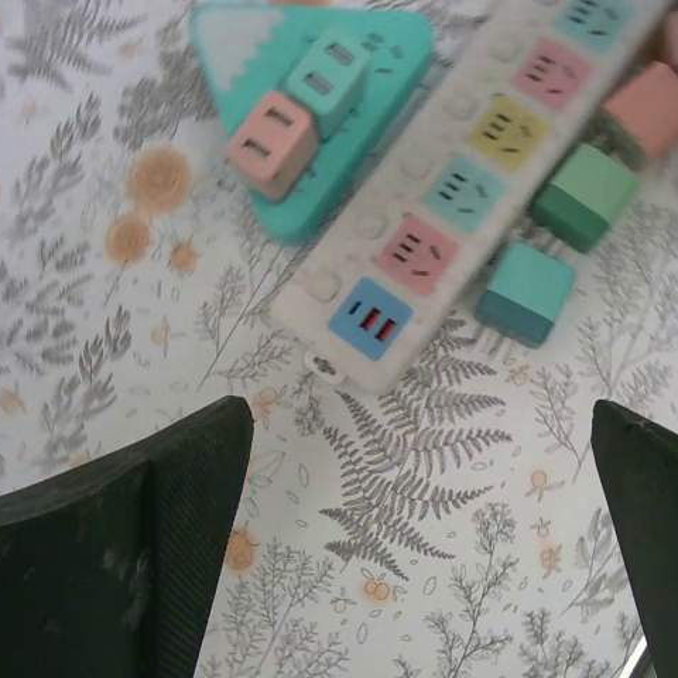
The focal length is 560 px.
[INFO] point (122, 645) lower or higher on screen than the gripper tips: lower
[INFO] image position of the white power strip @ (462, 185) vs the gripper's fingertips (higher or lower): higher
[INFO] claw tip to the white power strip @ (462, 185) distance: 18 cm
